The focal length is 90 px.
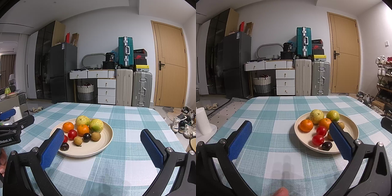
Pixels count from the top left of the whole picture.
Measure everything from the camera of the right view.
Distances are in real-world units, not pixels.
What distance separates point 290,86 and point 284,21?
5.251 feet

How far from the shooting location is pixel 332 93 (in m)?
2.188

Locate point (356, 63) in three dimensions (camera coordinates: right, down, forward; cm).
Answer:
(171.0, -89.8, 195.5)

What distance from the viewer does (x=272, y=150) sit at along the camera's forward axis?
0.197m

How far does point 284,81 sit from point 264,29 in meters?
1.431

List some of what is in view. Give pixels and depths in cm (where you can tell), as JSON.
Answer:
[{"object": "teal checked table", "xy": [278, 108], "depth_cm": 42.6}, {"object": "cream plate", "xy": [352, 128], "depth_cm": 24.8}, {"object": "shoe rack", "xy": [391, 80]}, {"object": "white roll", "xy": [202, 123]}]

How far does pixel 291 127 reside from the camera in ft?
0.956

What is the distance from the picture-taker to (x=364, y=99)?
1627 millimetres

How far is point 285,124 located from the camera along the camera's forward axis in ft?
1.021

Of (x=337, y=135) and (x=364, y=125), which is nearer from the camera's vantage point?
(x=337, y=135)

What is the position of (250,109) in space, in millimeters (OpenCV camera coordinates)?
(-206, 55, 403)

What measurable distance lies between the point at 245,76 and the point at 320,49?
5.328 feet

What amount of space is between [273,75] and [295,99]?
144.6cm

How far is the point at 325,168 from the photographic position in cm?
14.7

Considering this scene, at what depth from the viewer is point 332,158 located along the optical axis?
0.170 m

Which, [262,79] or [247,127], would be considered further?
[262,79]

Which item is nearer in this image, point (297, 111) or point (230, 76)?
point (297, 111)

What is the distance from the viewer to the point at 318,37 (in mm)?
1790
